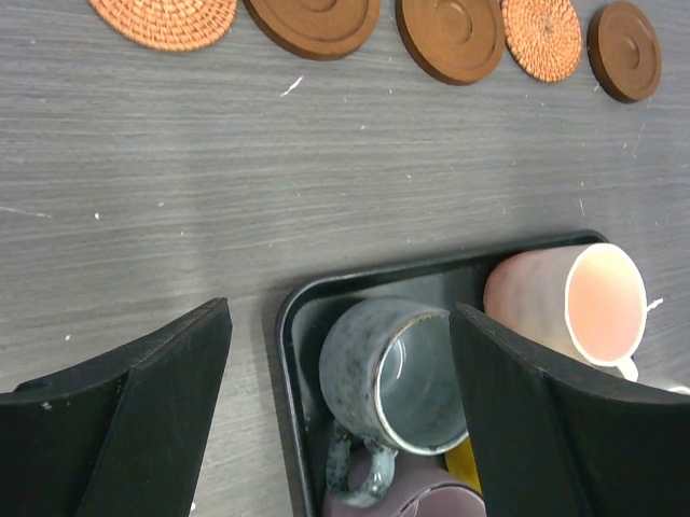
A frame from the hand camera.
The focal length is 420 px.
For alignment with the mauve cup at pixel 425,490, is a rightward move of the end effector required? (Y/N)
Y.
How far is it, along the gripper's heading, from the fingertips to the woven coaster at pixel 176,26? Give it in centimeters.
About 21 centimeters along the axis.
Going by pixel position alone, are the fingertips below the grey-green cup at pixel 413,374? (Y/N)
N.
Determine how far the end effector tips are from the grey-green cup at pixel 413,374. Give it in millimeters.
Around 181 millimeters to the grey-green cup at pixel 413,374.
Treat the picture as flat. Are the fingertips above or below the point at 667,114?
The fingertips appear below the point at 667,114 in the picture.
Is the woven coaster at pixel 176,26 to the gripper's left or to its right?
That's left.
